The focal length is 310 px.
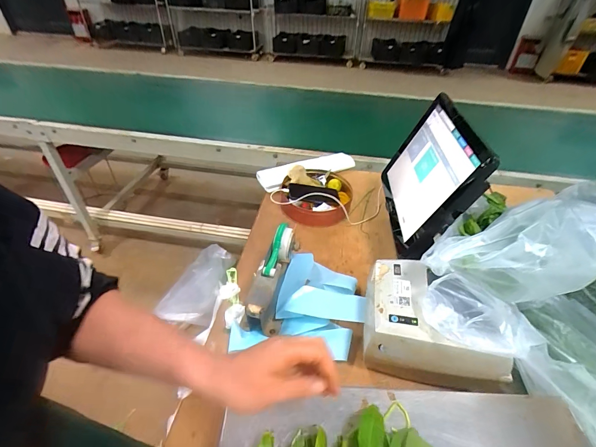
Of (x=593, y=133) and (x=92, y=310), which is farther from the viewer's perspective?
(x=593, y=133)

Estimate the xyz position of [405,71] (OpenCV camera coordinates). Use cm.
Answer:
(74.9, -106.3, 219.1)

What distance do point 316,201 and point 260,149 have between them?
0.35 metres

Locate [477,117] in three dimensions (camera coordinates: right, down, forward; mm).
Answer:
(786, -463, 1378)

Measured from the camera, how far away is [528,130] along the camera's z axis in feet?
4.59

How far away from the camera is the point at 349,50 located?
1913 millimetres

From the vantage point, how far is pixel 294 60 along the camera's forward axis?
6.077ft

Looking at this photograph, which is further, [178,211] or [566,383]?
[178,211]

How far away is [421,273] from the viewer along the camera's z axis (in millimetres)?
582

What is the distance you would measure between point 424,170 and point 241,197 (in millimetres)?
1342

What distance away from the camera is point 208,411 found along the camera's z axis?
531 millimetres

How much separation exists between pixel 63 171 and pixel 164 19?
0.78m

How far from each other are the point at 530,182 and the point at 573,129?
1.644 ft

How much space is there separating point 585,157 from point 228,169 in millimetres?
1715

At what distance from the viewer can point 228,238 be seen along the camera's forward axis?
1564 mm

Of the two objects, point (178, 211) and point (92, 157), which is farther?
point (178, 211)

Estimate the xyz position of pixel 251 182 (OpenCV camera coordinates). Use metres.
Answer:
(-0.278, -0.240, 1.855)

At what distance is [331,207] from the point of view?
872 mm

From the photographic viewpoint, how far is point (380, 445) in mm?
374

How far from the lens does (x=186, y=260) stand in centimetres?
168.1

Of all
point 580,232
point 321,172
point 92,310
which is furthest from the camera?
point 321,172

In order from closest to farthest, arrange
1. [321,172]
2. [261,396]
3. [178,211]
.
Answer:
[261,396]
[321,172]
[178,211]

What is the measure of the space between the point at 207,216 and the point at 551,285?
161.0 centimetres
